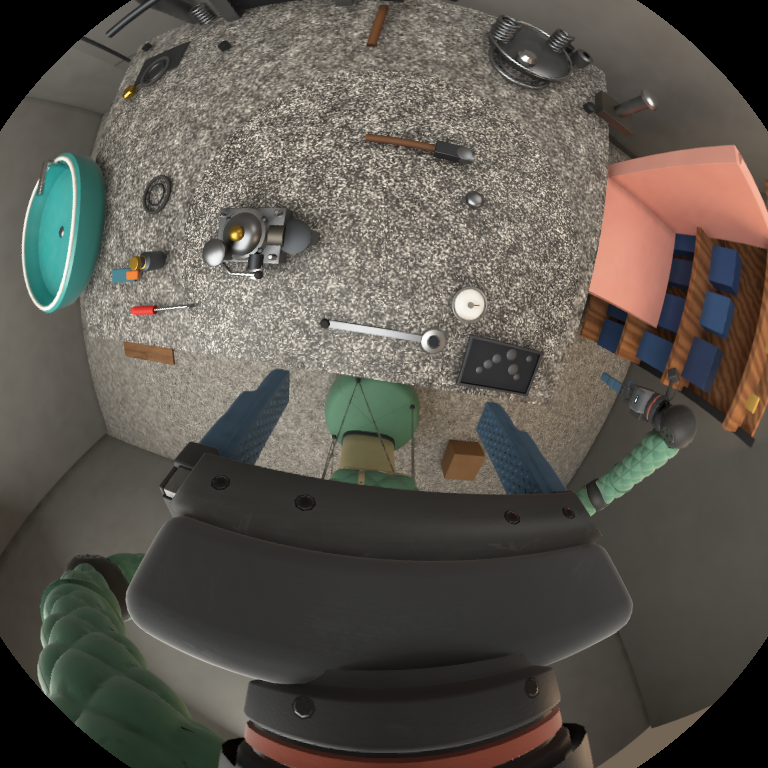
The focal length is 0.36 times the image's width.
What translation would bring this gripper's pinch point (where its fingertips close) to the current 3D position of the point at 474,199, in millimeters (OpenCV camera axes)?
(205, -433, 362)

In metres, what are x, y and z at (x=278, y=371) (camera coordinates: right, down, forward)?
(-0.055, -0.007, 0.138)

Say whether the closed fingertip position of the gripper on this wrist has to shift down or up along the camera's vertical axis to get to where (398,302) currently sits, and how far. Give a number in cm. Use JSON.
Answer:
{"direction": "up", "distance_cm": 20.4}

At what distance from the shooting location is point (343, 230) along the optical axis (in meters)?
0.564

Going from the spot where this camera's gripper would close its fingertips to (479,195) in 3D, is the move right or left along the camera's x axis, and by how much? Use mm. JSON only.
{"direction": "right", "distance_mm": 218}

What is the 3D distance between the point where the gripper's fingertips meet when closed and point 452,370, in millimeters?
594

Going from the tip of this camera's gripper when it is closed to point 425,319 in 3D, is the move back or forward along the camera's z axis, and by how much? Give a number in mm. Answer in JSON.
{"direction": "forward", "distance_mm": 506}

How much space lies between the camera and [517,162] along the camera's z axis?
477 mm

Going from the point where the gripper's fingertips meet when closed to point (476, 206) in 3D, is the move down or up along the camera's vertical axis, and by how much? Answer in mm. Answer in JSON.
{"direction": "up", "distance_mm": 419}

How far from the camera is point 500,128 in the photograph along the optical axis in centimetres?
43.6

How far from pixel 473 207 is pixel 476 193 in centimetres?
3.6

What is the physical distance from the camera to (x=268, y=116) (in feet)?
1.357

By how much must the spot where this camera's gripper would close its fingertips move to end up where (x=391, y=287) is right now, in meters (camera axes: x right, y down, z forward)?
(0.015, -0.237, 0.472)

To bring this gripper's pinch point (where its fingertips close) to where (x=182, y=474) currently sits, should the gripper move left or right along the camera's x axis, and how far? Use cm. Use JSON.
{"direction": "left", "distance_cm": 6.1}

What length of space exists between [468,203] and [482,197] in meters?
0.039

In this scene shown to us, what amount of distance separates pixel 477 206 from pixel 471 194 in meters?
0.032

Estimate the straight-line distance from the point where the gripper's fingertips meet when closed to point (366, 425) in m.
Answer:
1.320

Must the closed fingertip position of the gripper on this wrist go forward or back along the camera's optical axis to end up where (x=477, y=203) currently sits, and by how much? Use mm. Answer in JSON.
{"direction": "forward", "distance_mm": 366}

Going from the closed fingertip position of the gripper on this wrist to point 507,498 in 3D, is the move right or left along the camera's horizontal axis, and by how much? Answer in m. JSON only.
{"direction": "right", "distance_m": 0.031}

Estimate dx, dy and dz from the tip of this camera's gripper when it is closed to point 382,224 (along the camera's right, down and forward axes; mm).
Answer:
(-6, -373, 407)
